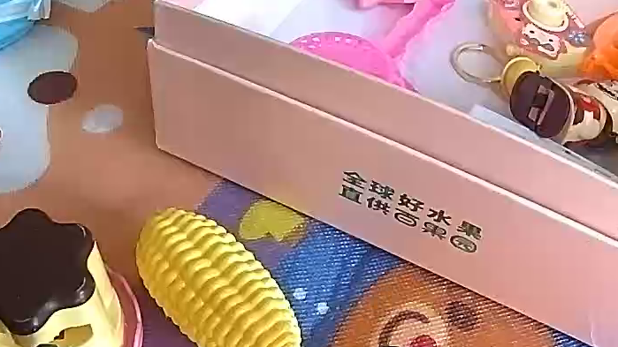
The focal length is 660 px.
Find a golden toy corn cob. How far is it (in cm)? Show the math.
Pixel: (209, 286)
Edges: (184, 331), (257, 259)
Span in pixels = √((257 − 184)² + (331 − 259)²) = 103 px
Real span ≈ 3.0 cm
Depth = focal length × real span / span in pixels = 660 × 3.0 / 103 = 19.2 cm
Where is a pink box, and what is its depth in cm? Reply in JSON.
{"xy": [607, 250], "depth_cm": 17.0}
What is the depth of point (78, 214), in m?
0.243
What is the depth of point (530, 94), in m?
0.243
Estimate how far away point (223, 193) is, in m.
0.249
